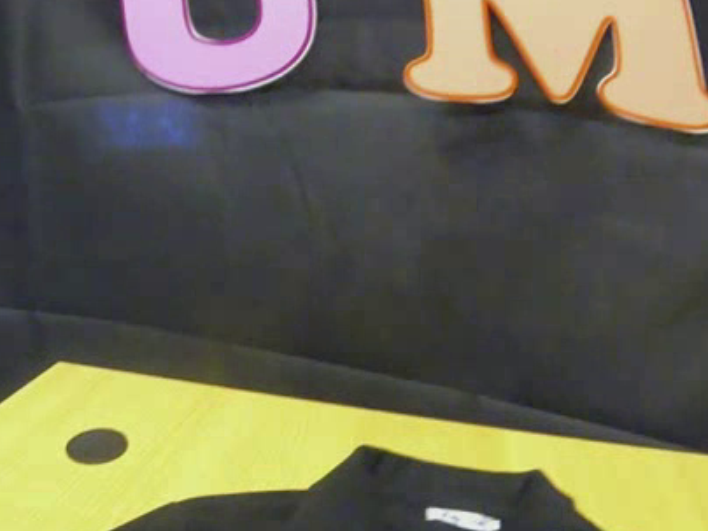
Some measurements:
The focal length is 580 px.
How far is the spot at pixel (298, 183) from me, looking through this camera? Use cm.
67.8
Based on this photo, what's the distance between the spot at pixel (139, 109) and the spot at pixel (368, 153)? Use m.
0.296
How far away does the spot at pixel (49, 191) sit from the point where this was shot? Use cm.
75.0
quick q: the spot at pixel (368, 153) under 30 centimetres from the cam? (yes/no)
no
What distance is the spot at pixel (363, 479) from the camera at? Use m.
0.390
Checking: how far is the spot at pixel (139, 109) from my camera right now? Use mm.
694
